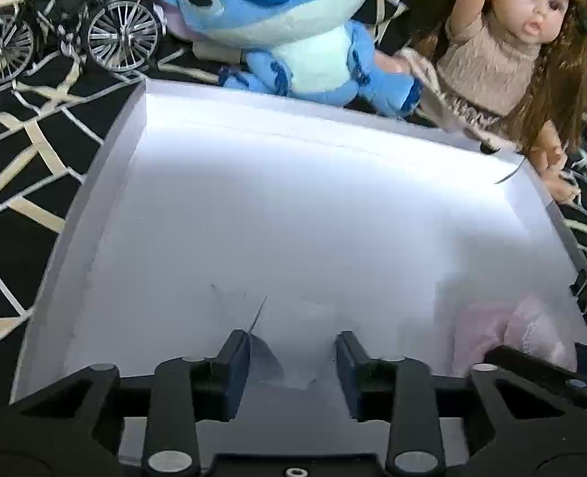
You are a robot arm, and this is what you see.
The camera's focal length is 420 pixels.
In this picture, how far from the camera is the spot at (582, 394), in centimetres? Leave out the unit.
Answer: 12
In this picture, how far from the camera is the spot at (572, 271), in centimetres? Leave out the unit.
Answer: 24
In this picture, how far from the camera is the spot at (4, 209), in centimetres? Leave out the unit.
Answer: 20
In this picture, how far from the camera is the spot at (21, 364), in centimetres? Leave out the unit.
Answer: 12
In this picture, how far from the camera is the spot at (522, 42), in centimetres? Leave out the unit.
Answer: 30
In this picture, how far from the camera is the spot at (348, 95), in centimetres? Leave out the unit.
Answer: 31
